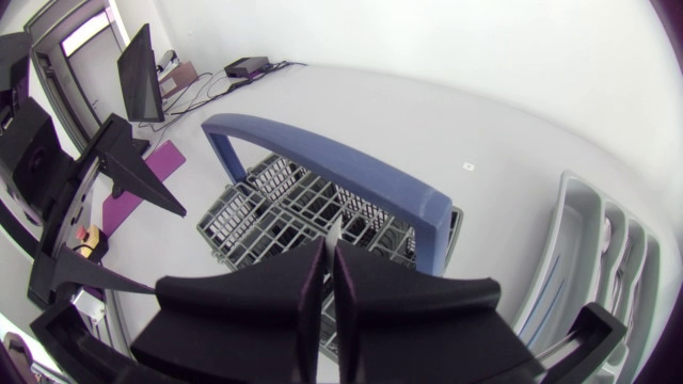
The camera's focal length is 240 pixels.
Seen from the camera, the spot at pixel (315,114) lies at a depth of 0.569m.
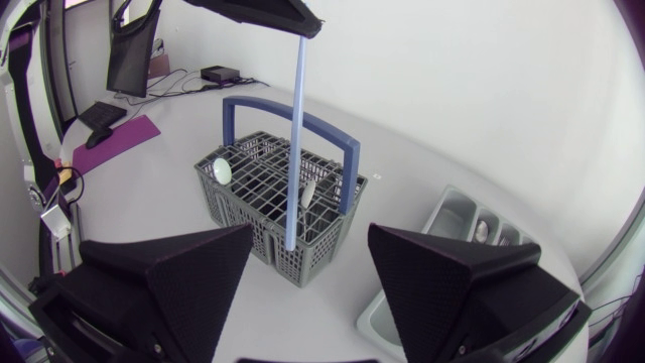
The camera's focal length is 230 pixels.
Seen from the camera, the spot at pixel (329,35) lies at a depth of 0.728m.
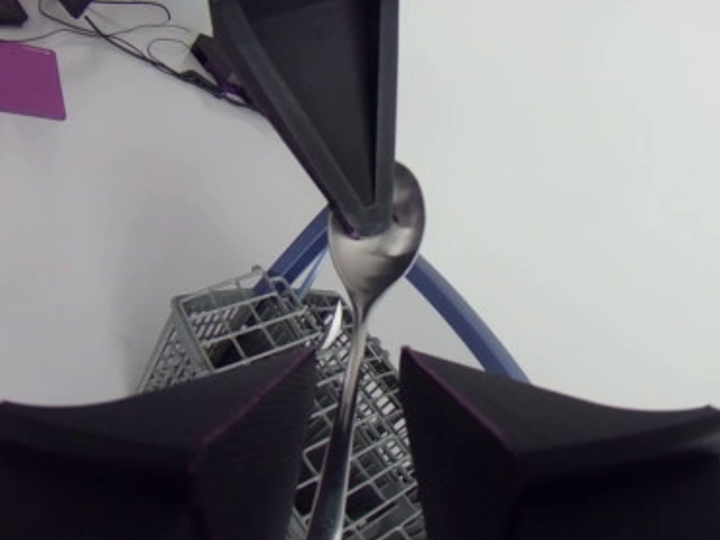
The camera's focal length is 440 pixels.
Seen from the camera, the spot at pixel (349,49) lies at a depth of 0.104m.
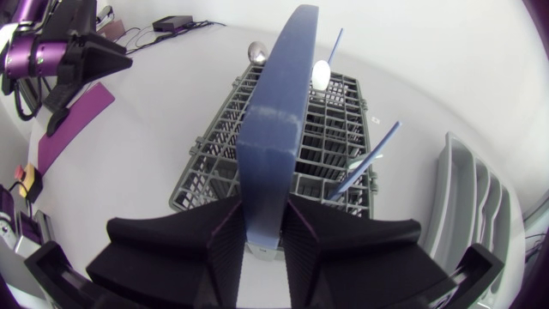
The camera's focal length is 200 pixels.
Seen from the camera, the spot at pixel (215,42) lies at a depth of 0.605m.
